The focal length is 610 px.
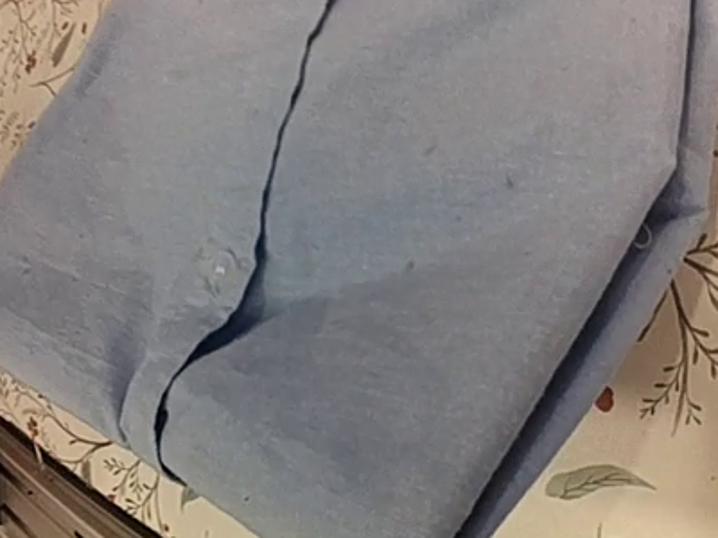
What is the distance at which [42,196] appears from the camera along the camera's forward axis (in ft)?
0.771

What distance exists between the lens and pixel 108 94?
0.255 metres

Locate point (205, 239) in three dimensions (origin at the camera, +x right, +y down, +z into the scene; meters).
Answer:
(-0.054, -0.011, 0.210)

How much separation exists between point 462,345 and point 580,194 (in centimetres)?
4.9

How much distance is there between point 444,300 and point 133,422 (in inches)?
4.16

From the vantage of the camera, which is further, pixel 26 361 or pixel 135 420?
pixel 26 361

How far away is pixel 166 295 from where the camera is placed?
20.9 cm

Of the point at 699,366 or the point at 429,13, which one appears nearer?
the point at 699,366

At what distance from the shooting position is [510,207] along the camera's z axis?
159 mm

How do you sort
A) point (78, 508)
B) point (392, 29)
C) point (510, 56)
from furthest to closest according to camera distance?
point (78, 508), point (392, 29), point (510, 56)

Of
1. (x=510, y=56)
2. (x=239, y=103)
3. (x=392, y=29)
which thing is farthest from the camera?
(x=239, y=103)

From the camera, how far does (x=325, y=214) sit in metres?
0.191

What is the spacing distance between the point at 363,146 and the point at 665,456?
128mm

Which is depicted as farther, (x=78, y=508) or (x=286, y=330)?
(x=78, y=508)

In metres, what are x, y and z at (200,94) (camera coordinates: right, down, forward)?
(-0.063, -0.070, 0.231)

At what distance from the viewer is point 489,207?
16.3cm

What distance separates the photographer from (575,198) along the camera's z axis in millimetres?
148

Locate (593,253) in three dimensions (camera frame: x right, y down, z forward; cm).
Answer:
(5.5, -0.4, 13.8)

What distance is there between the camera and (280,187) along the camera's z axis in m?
0.202

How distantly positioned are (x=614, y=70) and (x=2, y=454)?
1.414ft

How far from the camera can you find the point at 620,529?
0.153 m

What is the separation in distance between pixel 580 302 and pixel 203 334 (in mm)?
115

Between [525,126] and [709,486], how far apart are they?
112 mm
